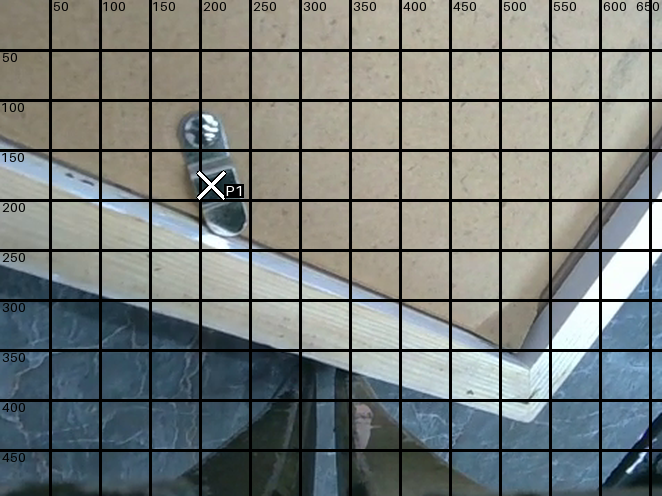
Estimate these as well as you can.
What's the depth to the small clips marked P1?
11.7 cm
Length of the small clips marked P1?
2.4 cm
